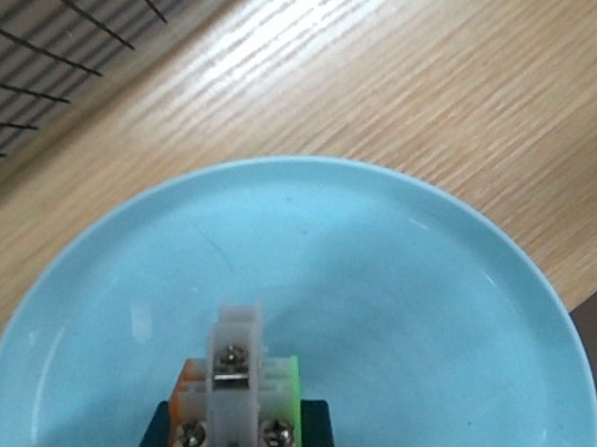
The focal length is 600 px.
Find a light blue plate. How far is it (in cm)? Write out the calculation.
Location: (437, 342)
Endpoints: (16, 315), (589, 369)
Size in pixels = √((589 − 16)² + (369 − 315)²) = 576 px
Actual size ≈ 17.4 cm
Depth = focal length × actual size ÷ size in pixels = 600 × 17.4 ÷ 576 = 18.1 cm
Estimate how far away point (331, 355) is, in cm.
19.5
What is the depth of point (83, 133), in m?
0.18
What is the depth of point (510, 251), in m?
0.18
